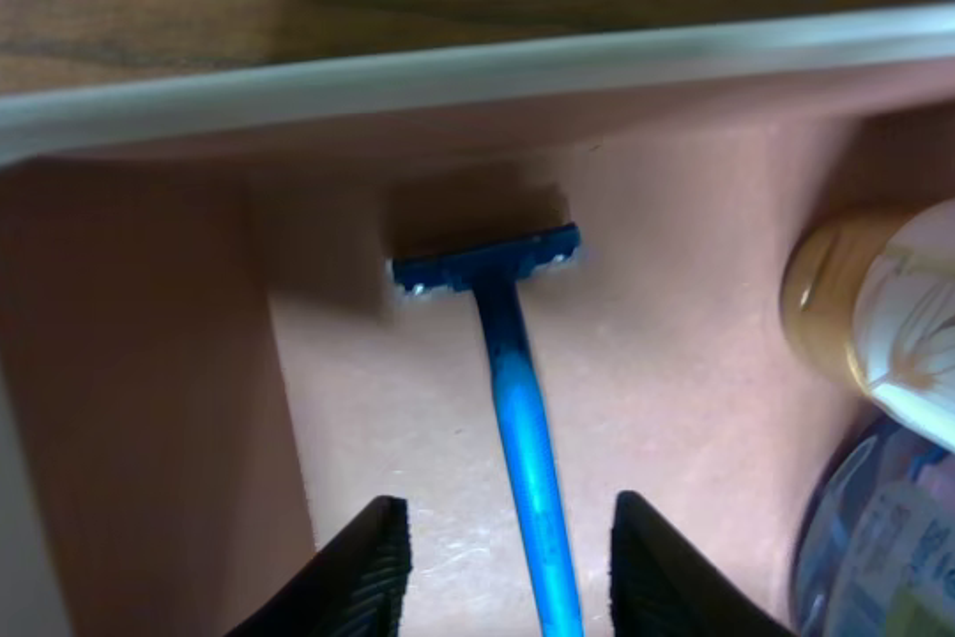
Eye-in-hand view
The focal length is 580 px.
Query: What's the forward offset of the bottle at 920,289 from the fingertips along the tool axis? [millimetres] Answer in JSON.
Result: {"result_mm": 25}
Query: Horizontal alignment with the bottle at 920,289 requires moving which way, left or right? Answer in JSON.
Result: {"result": "right"}
